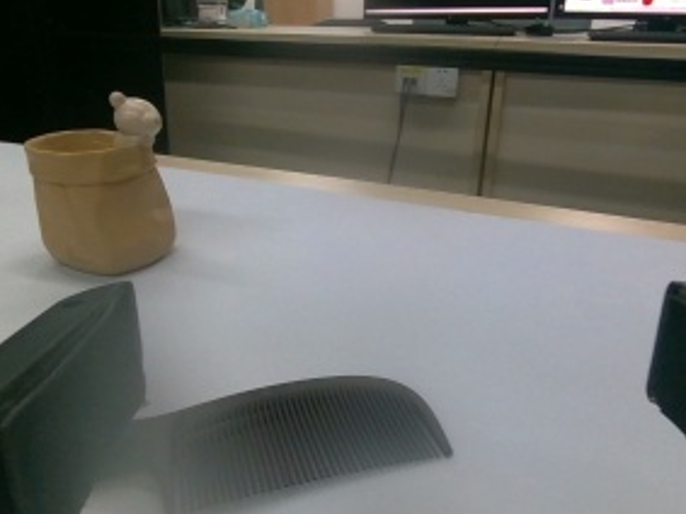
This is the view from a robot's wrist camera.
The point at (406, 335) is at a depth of 0.9 feet.
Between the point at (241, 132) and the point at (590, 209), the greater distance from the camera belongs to the point at (241, 132).
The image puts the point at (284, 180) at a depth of 1.9 feet.
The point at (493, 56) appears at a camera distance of 4.5 feet.
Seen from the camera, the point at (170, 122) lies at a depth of 6.1 feet.
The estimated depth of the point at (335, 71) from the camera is 5.1 feet.
